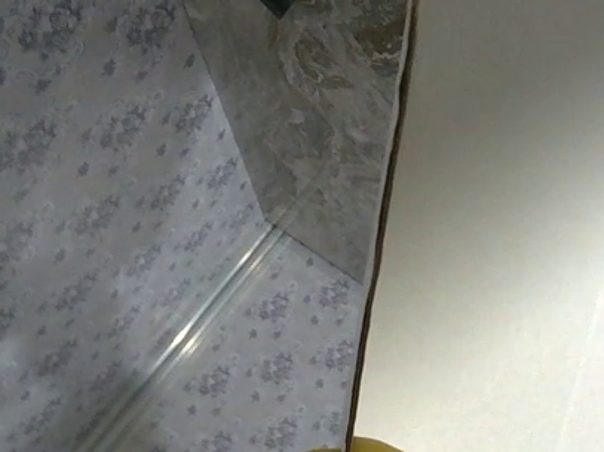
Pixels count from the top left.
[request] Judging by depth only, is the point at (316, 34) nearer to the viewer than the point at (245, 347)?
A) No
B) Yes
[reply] B) Yes
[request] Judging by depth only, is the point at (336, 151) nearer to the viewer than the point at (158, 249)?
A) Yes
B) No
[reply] A) Yes
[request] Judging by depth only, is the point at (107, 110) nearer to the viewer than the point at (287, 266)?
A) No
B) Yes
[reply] B) Yes
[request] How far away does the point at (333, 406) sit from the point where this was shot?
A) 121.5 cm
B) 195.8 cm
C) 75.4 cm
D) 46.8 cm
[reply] C) 75.4 cm
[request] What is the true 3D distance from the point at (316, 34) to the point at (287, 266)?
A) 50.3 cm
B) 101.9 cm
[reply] A) 50.3 cm
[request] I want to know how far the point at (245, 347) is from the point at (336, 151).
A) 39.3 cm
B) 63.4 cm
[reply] A) 39.3 cm
